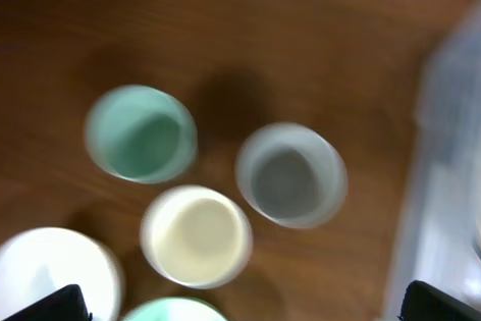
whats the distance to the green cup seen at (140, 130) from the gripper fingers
26.5 cm
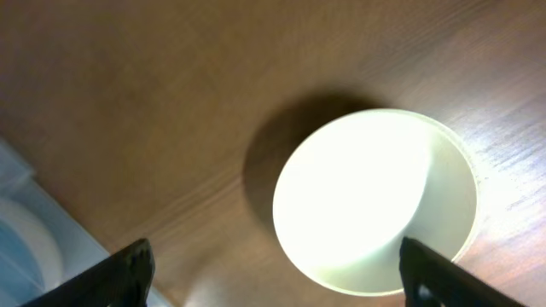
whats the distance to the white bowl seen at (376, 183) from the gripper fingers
25.4 cm
